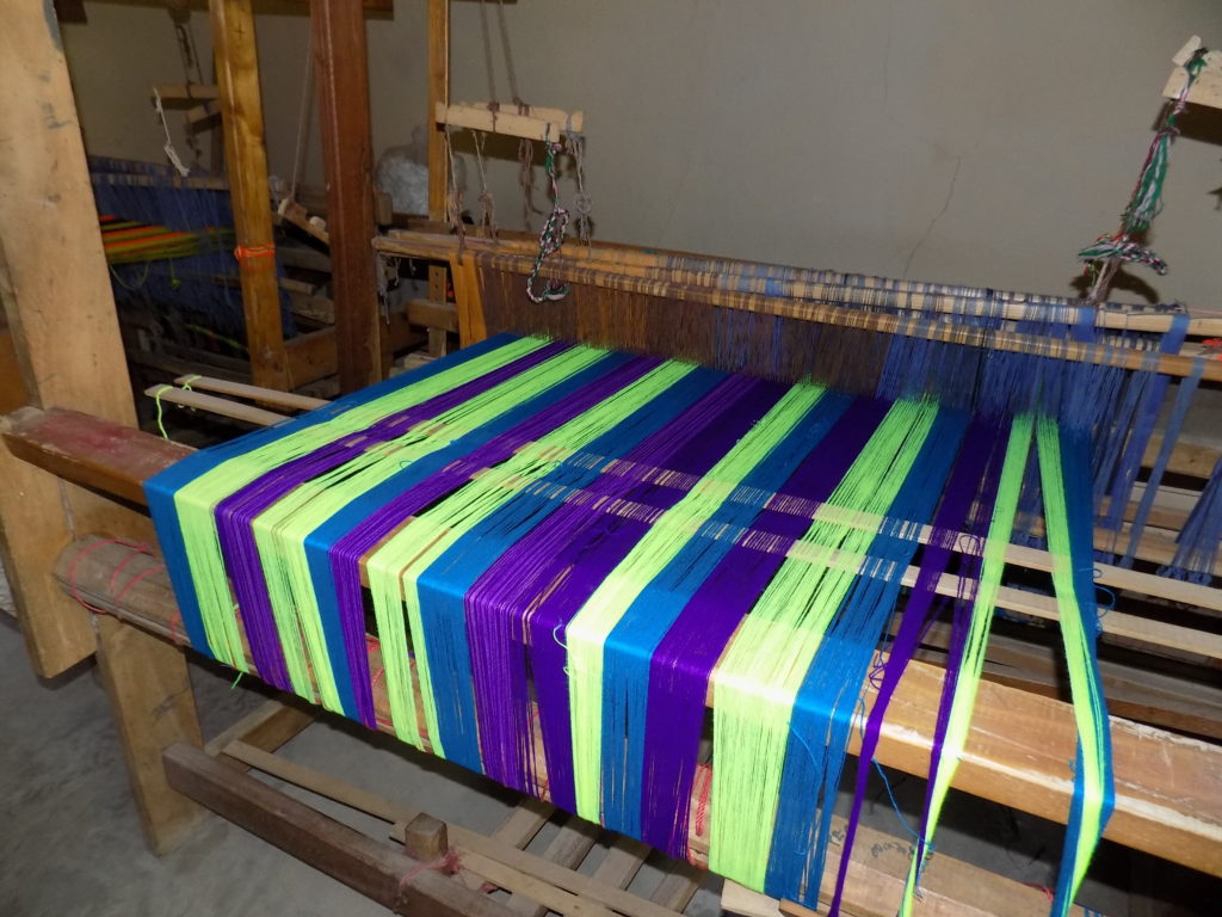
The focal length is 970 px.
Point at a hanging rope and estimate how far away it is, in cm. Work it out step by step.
Location: (550, 235)
Edge pixels: (545, 301), (556, 143)
Apparent size = √((556 - 545)² + (301 - 143)²) = 158 px
Actual size ≈ 30.6 cm
Distance = focal length · actual size / apparent size = 970 · 30.6 / 158 = 187.9 cm
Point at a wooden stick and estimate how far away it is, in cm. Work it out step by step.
Location: (252, 393)
Edge pixels: (174, 379), (328, 404)
Apparent size = √((328 - 174)² + (404 - 379)²) = 156 px
Actual size ≈ 26.4 cm
Distance = focal length · actual size / apparent size = 970 · 26.4 / 156 = 164.2 cm
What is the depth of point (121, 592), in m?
1.670
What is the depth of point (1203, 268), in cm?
269.0
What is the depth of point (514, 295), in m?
2.012
